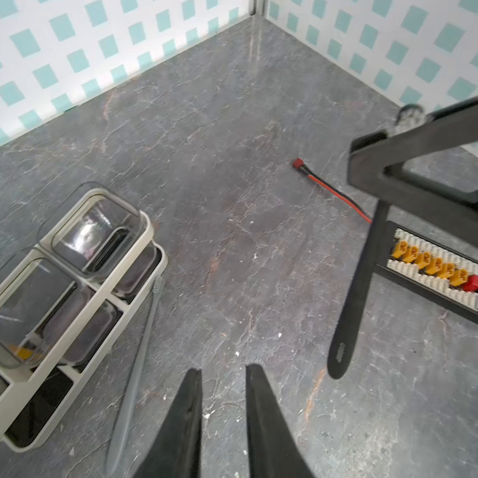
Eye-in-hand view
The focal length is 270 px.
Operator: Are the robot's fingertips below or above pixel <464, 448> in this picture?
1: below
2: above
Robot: 2: above
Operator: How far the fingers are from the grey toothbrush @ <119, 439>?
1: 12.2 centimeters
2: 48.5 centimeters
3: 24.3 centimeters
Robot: 3: 24.3 centimeters
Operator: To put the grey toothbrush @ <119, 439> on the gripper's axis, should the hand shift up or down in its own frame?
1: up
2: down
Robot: 2: down
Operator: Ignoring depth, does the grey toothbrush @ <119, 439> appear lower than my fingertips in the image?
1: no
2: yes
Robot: 2: yes
